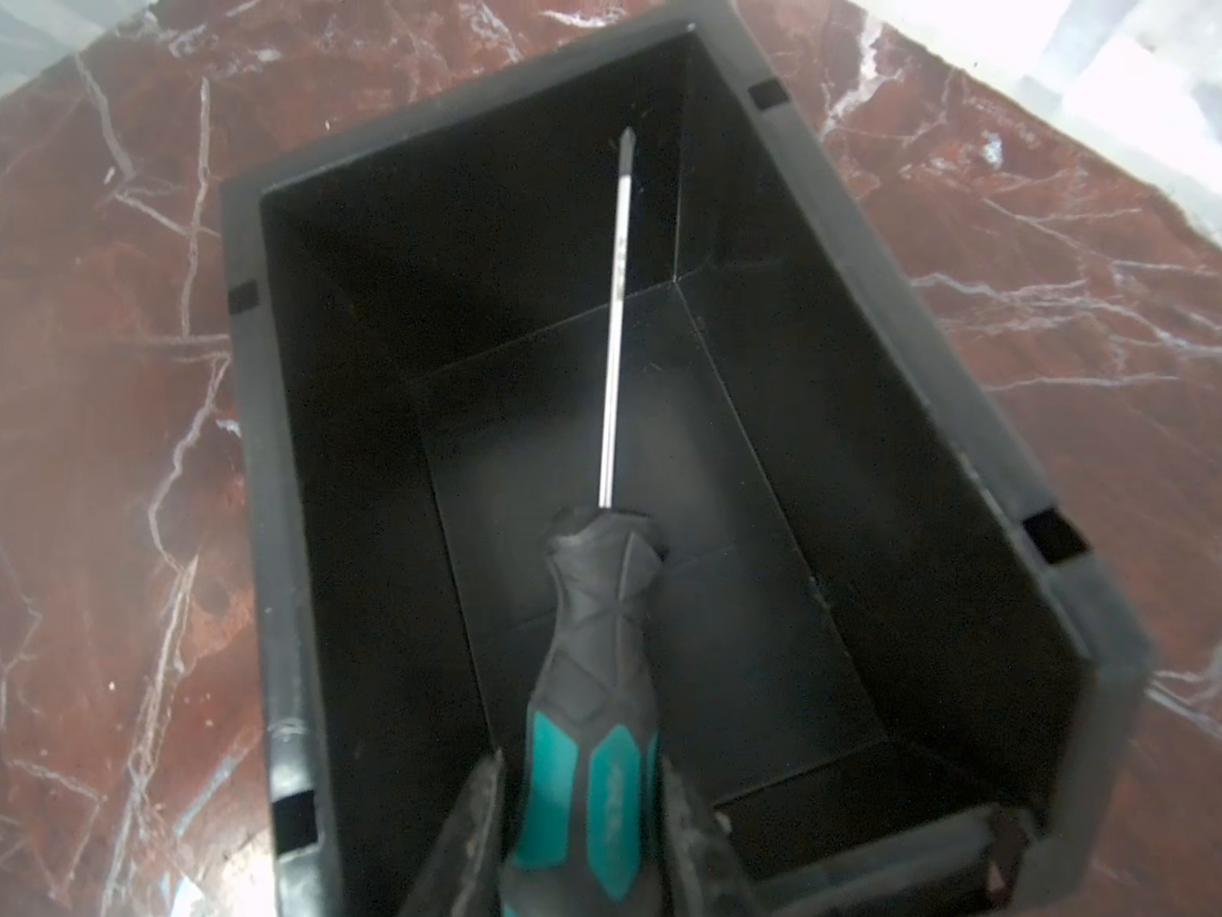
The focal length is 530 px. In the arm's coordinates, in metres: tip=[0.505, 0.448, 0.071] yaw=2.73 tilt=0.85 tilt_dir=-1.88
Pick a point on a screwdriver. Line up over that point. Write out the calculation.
Screwdriver: pixel (581, 873)
Where the gripper would land: (570, 781)
Error right in the image ≈ 0.004 m
Error up in the image ≈ -0.008 m
Image right, in the arm's axes = (cos(yaw), sin(yaw)) = (cos(2.73), sin(2.73)) = (-0.916, 0.400)
Image up, in the arm's axes = (-sin(yaw), cos(yaw)) = (-0.400, -0.916)
Move = error right · image right + error up · image up = 0.004 · (-0.916, 0.400) + (-0.008) · (-0.400, -0.916) = (0.000, 0.009) m
Target = tip + move = (0.505, 0.448) + (0.000, 0.009) = (0.505, 0.457) m
Distance to move = √(0.000² + 0.009²) = 0.009 m
Lined up to begin with (within 0.02 m)? 0.009 < 0.02, so yes
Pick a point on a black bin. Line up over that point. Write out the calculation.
Black bin: pixel (897, 643)
Where the gripper would land: (570, 781)
Error right in the image ≈ 0.068 m
Error up in the image ≈ 0.022 m
Image right, in the arm's axes = (cos(yaw), sin(yaw)) = (cos(2.73), sin(2.73)) = (-0.916, 0.400)
Image up, in the arm's axes = (-sin(yaw), cos(yaw)) = (-0.400, -0.916)
Move = error right · image right + error up · image up = 0.068 · (-0.916, 0.400) + 0.022 · (-0.400, -0.916) = (-0.071, 0.007) m
Target = tip + move = (0.505, 0.448) + (-0.071, 0.007) = (0.434, 0.455) m
Distance to move = √((-0.071)² + 0.007²) = 0.071 m
Lined up to begin with (within 0.02 m)? 0.071 ≥ 0.02, so no
